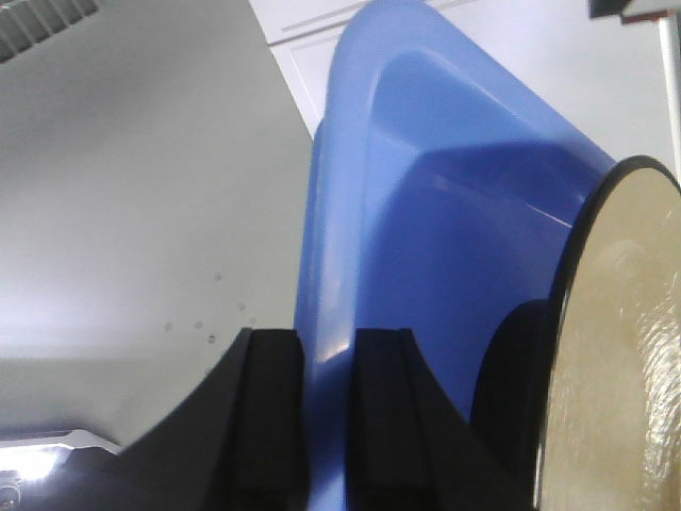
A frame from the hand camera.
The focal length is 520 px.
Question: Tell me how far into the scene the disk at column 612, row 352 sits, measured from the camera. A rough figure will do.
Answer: 19 centimeters

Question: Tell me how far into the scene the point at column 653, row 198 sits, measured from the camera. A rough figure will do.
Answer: 19 centimeters

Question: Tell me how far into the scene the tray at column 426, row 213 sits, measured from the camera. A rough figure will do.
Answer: 20 centimeters

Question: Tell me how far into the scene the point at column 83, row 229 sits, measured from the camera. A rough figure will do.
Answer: 103 centimeters

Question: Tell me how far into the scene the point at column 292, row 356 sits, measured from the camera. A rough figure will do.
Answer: 10 centimeters

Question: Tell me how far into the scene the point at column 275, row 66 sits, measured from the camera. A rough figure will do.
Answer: 130 centimeters

